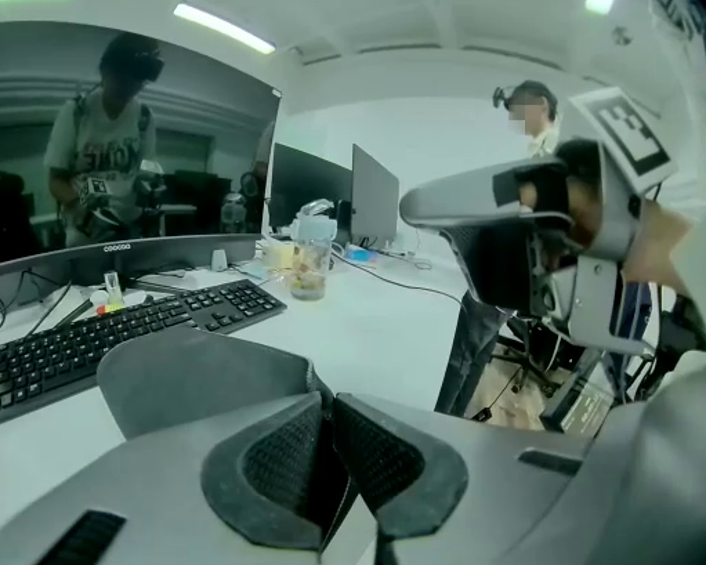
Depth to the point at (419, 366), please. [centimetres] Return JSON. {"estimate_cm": 28}
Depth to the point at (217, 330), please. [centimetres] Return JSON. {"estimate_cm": 23}
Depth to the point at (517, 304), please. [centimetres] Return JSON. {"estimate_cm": 14}
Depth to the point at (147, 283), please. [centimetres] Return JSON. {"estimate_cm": 28}
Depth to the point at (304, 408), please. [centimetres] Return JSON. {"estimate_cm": 8}
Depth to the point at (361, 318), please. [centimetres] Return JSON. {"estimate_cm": 39}
